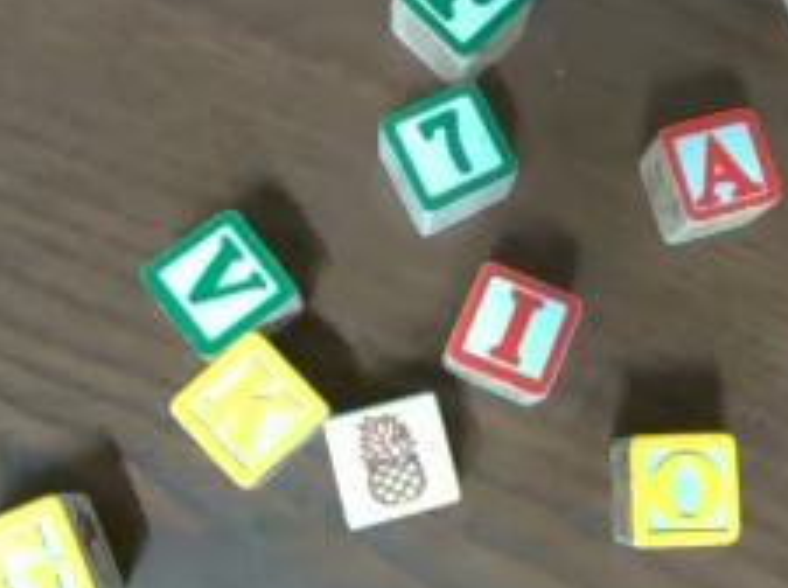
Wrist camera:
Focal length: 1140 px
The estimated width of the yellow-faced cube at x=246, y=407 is 1.2 inches.
